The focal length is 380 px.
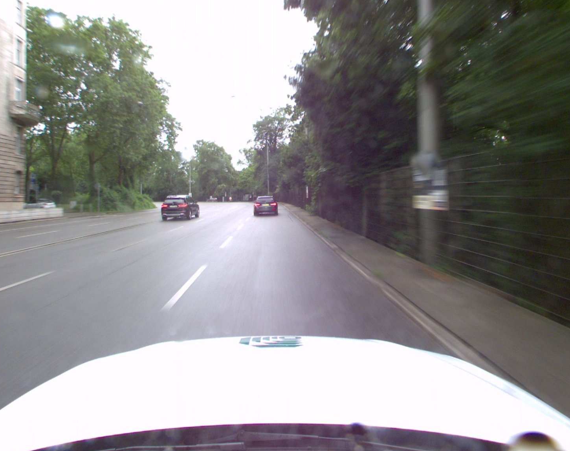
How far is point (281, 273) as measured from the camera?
24.6 ft

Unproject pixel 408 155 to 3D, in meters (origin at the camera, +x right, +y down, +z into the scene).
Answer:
(3.49, -2.00, 10.89)

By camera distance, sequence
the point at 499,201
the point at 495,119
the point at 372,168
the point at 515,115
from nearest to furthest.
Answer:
the point at 515,115 → the point at 495,119 → the point at 499,201 → the point at 372,168

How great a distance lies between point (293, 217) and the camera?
24.3 m

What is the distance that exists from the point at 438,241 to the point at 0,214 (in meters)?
25.6

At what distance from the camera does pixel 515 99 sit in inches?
168

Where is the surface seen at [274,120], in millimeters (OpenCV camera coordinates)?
(-2222, -21727, 77706)

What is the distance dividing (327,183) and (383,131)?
179 inches

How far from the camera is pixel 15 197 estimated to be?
91.7ft

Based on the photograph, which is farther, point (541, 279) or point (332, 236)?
point (332, 236)

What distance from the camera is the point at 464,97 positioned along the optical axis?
4700mm

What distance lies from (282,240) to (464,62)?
909 cm

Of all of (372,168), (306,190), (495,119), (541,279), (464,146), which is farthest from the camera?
(306,190)

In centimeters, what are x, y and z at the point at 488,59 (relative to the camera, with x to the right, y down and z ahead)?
(202, -164, 378)

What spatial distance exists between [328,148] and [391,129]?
2035mm

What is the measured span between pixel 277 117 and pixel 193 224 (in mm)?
59874

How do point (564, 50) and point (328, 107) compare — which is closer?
point (564, 50)

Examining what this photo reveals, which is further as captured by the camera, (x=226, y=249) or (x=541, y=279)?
(x=226, y=249)

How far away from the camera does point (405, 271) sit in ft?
22.1

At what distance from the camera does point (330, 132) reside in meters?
11.4

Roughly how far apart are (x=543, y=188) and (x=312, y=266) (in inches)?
167

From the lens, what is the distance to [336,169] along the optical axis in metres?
12.1

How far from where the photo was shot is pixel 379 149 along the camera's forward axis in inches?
482
